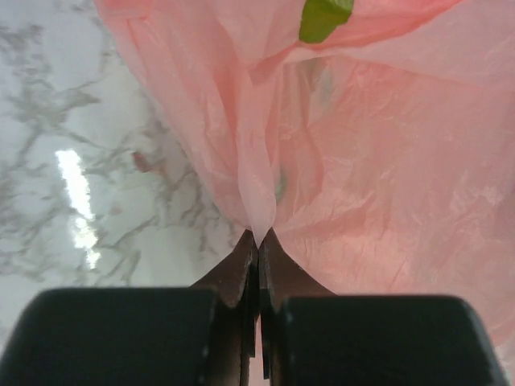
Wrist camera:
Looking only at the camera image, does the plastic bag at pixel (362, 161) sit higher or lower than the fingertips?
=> higher
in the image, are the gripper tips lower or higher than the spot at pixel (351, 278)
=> higher
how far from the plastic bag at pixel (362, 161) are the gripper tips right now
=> 0.083m
